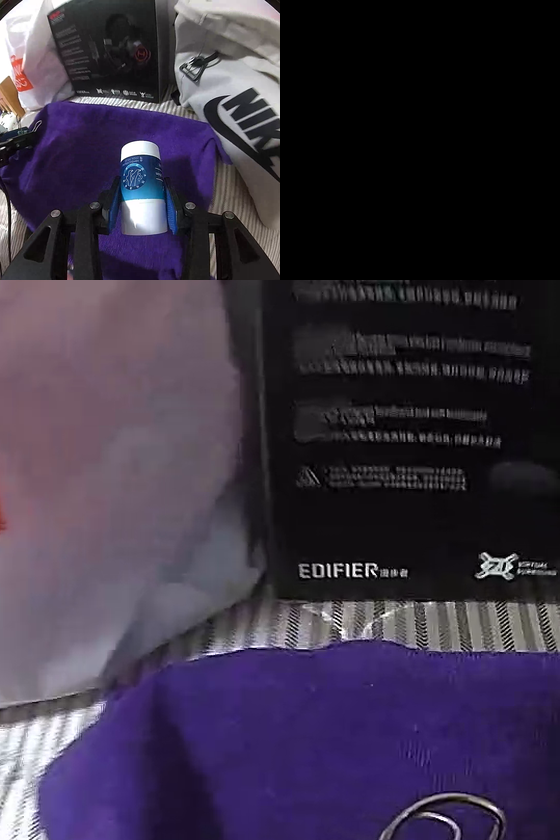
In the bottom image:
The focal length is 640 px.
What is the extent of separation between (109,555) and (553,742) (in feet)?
0.456

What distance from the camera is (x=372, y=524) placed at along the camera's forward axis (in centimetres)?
21.9

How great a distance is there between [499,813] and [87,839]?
0.353 ft

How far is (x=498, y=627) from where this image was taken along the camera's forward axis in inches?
8.81

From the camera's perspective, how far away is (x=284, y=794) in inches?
6.29

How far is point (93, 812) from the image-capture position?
142 millimetres

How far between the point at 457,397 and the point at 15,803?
0.617 ft

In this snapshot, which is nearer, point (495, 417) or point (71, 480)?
point (71, 480)

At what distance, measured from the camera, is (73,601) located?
7.34 inches

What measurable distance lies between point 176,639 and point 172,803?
3.42 inches

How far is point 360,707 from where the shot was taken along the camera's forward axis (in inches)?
6.42

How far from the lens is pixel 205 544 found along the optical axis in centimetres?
22.0

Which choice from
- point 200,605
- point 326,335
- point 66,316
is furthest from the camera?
point 200,605

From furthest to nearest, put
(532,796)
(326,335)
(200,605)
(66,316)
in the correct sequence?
1. (200,605)
2. (326,335)
3. (532,796)
4. (66,316)

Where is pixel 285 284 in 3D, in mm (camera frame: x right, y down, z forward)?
(-3, -80, 173)

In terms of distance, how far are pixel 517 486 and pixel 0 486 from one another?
0.156 metres

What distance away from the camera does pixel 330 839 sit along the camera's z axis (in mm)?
154

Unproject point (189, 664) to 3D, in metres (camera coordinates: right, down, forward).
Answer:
(-0.025, 0.028, 0.173)

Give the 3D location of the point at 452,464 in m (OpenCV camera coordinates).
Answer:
(0.054, -0.032, 0.202)

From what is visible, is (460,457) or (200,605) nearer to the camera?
(460,457)

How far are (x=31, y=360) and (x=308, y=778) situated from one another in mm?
125

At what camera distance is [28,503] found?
0.502ft

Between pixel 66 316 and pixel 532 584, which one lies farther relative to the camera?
pixel 532 584
